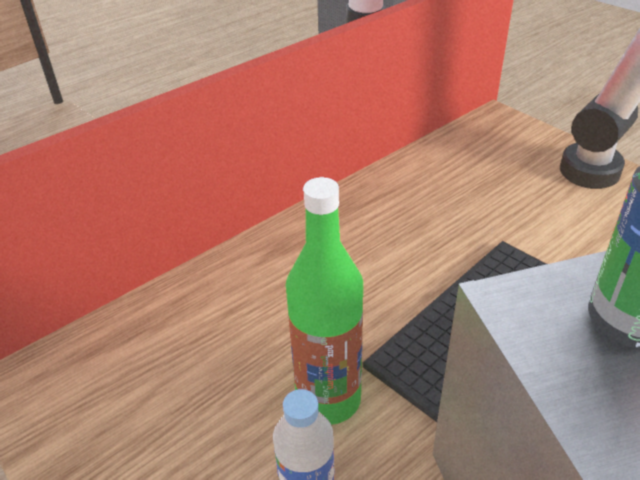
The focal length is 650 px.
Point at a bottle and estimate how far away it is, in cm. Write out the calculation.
Pixel: (326, 309)
Endpoints: (287, 301), (362, 301)
Size in pixels = 362 - 287 = 75 px
True size: about 7.2 cm
Distance from the camera = focal length * true size / size in pixels = 650 * 7.2 / 75 = 62.4 cm
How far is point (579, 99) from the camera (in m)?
2.730
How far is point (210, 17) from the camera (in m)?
3.512
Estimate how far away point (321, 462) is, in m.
0.578
